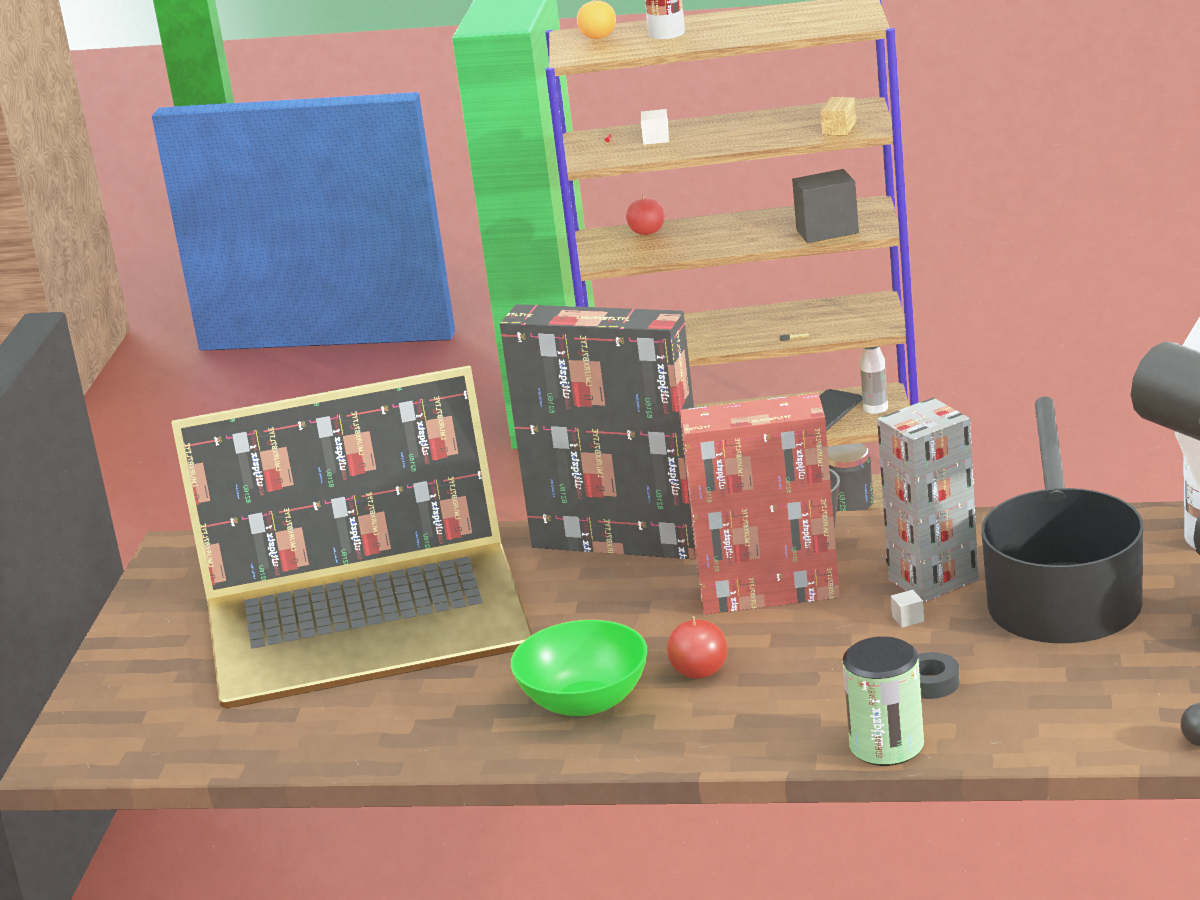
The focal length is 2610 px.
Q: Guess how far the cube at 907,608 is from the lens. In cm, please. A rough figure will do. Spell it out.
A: two hundred eighty centimetres
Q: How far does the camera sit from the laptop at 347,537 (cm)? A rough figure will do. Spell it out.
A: three hundred two centimetres
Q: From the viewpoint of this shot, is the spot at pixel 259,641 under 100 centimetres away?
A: no
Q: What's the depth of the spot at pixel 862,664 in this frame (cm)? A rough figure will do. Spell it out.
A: two hundred fifty-five centimetres
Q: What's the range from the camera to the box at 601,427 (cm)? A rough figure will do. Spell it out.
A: two hundred ninety-four centimetres
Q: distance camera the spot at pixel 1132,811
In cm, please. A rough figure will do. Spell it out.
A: three hundred seventy-six centimetres
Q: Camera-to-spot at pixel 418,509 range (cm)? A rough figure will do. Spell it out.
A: three hundred three centimetres
